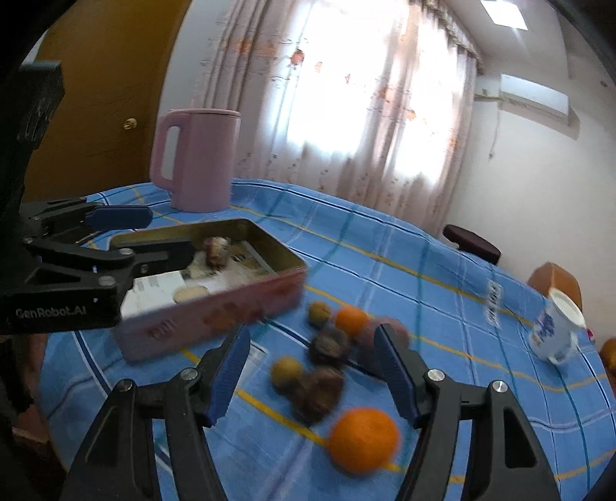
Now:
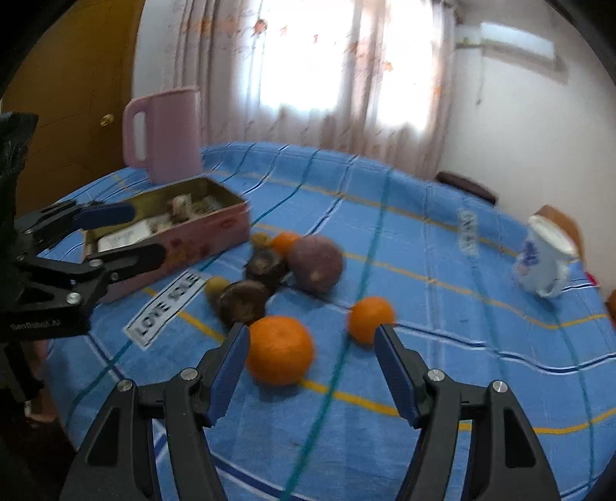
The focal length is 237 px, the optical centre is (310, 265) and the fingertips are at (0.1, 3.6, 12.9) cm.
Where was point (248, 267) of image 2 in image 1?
[315, 344]
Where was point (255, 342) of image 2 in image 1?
[347, 433]
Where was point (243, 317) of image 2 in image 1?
[324, 406]
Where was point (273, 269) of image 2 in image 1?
[344, 350]
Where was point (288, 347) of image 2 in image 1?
[383, 440]
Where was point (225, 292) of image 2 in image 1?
[306, 381]
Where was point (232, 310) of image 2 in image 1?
[313, 399]
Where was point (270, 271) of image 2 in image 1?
[342, 354]
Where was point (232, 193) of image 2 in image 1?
[284, 246]
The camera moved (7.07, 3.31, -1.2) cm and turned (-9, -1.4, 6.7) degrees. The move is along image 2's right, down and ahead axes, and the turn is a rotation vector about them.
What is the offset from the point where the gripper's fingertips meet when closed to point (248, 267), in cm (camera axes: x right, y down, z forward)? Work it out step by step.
Same point in image 1: (315, 344)
Lens distortion: small
With the camera's turn undone = (315, 344) rotated by (9, 1.4, -6.7) degrees = (327, 303)
Shift in x = 327 − 248 = 79 px
Pixels from centre = 327 − 310 = 17 px
Depth = (focal length × move right − pixels from centre × move ahead) ÷ shift = (237 × 7.07 − 17 × (-1.2)) ÷ 79 = (1675.59 − (-20.4)) ÷ 79 = 1695.99 ÷ 79 = 21.5 cm
Right of the camera ≈ -5.8 cm
Down from the camera ≈ 0.2 cm
Offset = (right, down, depth) − fingertips = (-5.8, 0.2, 21.5) − (0.1, 3.6, 12.9) = (-5.9, -3.4, 8.6) cm
Would the fingertips close on that exact spot? no
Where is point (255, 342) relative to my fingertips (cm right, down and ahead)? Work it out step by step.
Same point in image 1: (347, 433)
Lens distortion: too large to triangulate
Depth ≈ 13.2 cm
Right of the camera ≈ -3.3 cm
Down from the camera ≈ 4.6 cm
Offset = (right, down, depth) − fingertips = (-3.3, 4.6, 13.2) − (0.1, 3.6, 12.9) = (-3.4, 1.0, 0.3) cm
Would the fingertips close on that exact spot? maybe
